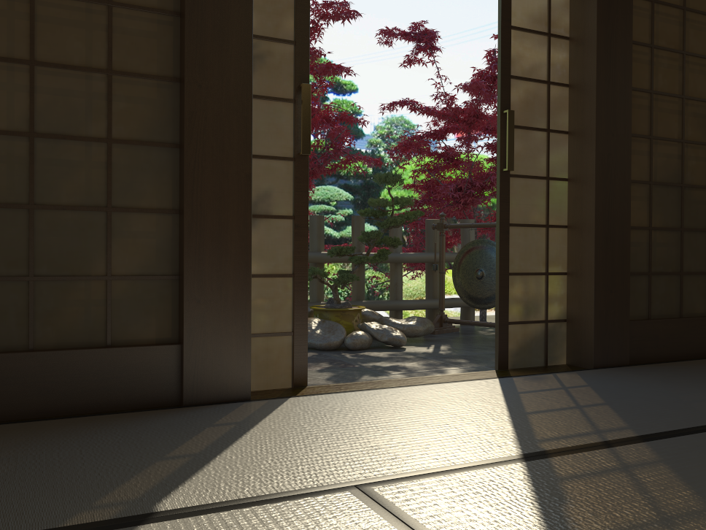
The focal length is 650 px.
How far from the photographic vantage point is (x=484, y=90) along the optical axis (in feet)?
21.8

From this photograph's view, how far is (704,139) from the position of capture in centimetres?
375

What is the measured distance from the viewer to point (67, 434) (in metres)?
2.00

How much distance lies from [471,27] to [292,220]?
8.16 meters

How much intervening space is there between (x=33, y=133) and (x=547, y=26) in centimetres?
254

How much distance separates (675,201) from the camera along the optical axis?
12.0ft

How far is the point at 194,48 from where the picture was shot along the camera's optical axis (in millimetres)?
2389

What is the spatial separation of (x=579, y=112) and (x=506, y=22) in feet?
1.97

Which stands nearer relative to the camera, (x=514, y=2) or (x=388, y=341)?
(x=514, y=2)

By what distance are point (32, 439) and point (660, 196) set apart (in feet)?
10.7

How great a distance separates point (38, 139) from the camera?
2252 mm

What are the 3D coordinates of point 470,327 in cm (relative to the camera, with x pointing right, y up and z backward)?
(111, -59, -611)

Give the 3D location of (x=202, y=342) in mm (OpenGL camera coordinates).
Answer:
(-564, -288, -2420)

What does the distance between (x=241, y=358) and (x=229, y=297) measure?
239 millimetres

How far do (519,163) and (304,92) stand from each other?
123cm

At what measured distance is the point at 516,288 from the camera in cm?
332

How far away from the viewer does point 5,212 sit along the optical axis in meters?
2.21

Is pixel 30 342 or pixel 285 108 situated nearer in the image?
pixel 30 342

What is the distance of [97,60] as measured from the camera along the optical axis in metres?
2.33

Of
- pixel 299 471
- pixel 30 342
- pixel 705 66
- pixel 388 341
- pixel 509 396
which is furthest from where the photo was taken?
pixel 388 341

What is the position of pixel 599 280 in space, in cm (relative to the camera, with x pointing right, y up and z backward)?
(125, -8, -329)

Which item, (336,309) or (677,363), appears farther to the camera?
(336,309)

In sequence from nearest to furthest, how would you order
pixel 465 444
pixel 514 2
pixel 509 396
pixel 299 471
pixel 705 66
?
1. pixel 299 471
2. pixel 465 444
3. pixel 509 396
4. pixel 514 2
5. pixel 705 66
